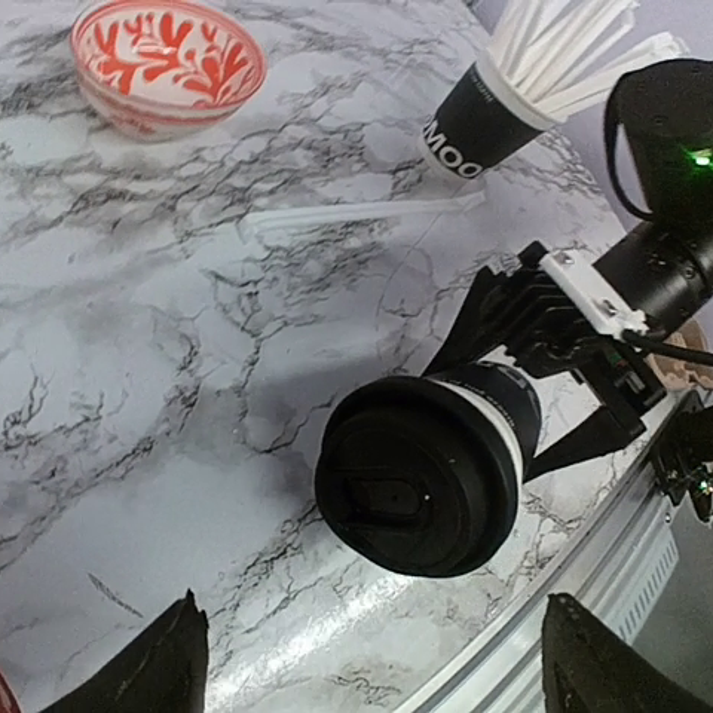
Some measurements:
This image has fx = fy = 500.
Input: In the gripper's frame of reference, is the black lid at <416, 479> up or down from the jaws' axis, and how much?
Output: Go 0.024 m down.
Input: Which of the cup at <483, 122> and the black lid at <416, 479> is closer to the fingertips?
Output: The answer is the black lid.
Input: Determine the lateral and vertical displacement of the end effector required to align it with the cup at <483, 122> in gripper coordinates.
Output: Move 0.085 m right and 0.112 m up.
